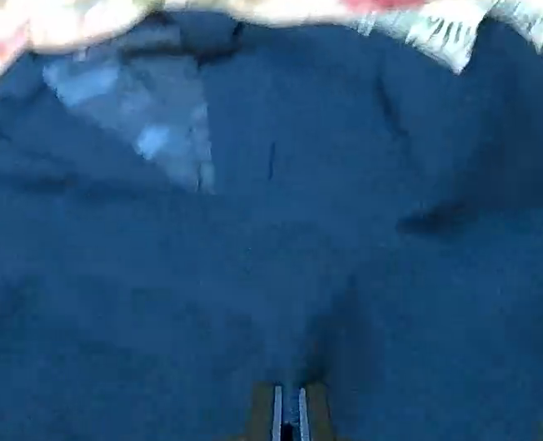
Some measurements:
Operator: What is the depth value of the spot at pixel x=388, y=271?
Robot: 181 millimetres
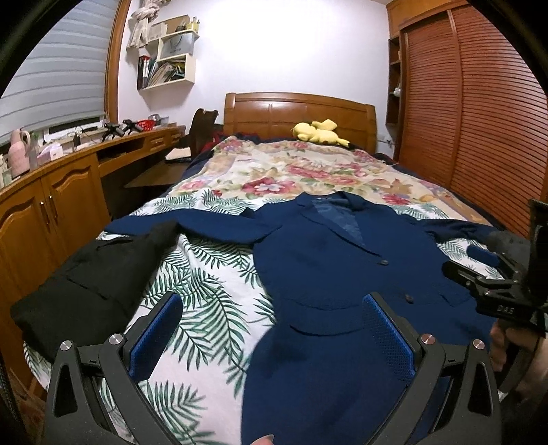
Operator: What is the depth value of the spot at pixel x=133, y=123?
Robot: 1232 millimetres
